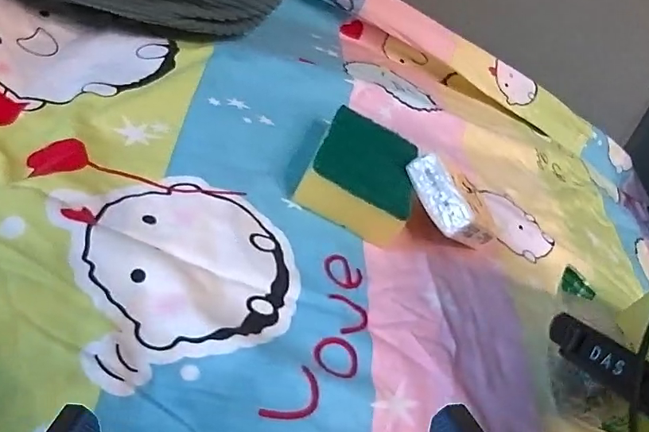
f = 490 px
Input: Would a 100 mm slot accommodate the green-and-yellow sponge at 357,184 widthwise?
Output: yes
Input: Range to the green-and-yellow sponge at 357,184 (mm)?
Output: 268
